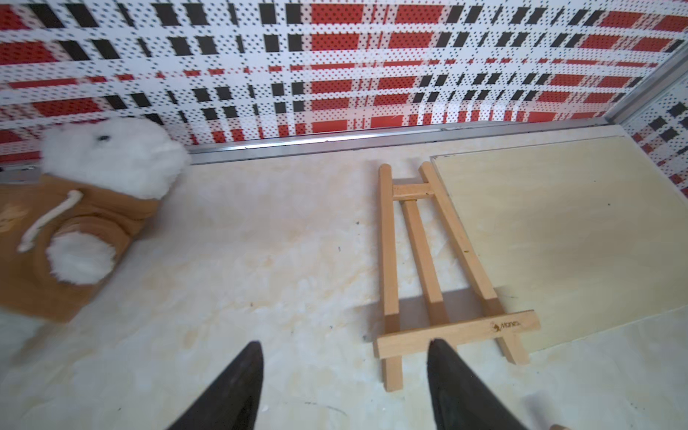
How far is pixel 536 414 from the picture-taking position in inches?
11.26

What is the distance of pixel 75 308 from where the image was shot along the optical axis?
25.1 centimetres

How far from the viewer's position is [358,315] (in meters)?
0.32

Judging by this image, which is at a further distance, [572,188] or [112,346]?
[572,188]

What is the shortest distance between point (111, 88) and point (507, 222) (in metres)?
0.60

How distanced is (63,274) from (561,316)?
1.817ft

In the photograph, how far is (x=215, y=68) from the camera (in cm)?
33.9

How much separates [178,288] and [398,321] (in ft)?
0.88

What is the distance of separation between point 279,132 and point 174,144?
0.18m

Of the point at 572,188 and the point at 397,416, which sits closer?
the point at 397,416

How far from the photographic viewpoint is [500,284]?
35.3 centimetres

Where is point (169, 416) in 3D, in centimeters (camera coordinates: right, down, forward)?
(-17.4, 18.8, 25.1)

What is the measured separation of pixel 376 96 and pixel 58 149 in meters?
0.42

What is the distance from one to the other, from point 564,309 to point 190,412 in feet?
1.48

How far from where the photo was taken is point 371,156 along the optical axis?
43.3 cm

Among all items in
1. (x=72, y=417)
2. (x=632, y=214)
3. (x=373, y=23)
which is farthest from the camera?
(x=632, y=214)

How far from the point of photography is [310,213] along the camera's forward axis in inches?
14.61

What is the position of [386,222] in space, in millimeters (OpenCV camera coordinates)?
(59, 9, 347)

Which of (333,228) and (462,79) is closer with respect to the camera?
(333,228)

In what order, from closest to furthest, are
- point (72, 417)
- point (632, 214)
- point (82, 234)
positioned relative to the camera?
point (82, 234) < point (72, 417) < point (632, 214)

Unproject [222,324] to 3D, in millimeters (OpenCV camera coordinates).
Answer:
(-142, 119, 293)

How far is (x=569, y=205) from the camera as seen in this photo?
1.408 ft

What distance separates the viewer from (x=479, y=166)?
17.64 inches
